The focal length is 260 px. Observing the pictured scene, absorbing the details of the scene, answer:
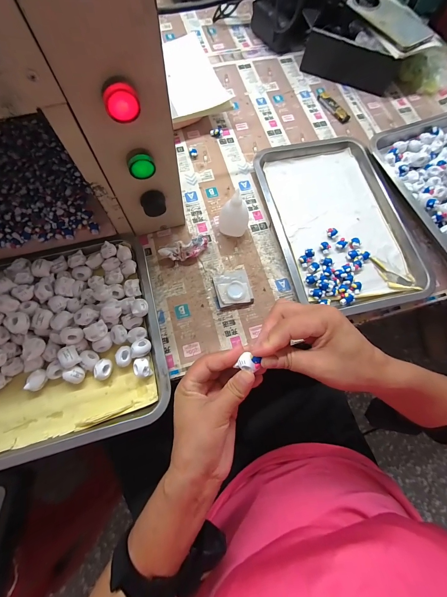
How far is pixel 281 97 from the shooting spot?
49.7 cm

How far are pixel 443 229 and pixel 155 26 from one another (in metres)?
0.457

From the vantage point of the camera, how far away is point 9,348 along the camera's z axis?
1.057ft

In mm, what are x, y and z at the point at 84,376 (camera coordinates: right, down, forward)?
(-178, 98, 328)

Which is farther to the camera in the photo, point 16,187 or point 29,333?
point 16,187

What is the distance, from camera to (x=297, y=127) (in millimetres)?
479

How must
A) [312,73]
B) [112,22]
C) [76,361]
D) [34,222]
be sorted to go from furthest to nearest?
1. [312,73]
2. [34,222]
3. [76,361]
4. [112,22]

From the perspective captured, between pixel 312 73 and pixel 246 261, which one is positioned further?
pixel 312 73

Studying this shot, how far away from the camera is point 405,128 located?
456 millimetres

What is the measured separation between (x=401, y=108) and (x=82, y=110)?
609 mm

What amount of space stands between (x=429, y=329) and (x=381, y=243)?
878mm

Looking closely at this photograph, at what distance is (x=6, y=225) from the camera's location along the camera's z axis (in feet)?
1.176

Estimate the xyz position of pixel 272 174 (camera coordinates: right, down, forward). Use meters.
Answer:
(0.086, -0.222, 0.446)

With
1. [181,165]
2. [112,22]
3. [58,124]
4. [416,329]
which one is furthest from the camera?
[416,329]

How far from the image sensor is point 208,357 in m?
0.275

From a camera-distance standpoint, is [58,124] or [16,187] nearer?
[58,124]

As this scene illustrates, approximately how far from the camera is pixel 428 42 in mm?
437

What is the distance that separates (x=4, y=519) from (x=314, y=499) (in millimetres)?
494

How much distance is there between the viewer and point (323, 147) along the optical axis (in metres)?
0.448

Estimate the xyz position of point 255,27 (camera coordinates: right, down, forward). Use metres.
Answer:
(0.070, -0.594, 0.526)

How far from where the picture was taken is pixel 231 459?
0.265 metres

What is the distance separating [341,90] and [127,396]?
690 millimetres

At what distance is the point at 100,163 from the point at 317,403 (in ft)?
1.468
